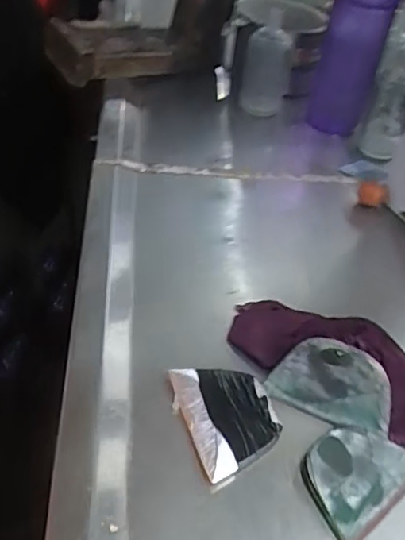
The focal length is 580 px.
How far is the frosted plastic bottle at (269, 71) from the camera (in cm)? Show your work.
Endpoints: (270, 28), (256, 116)
True size ≈ 11.5 cm
Apparent size = sqrt((270 - 256)^2 + (116 - 28)^2) = 89 px
Distance = focal length * true size / apparent size = 580 * 11.5 / 89 = 74.9 cm
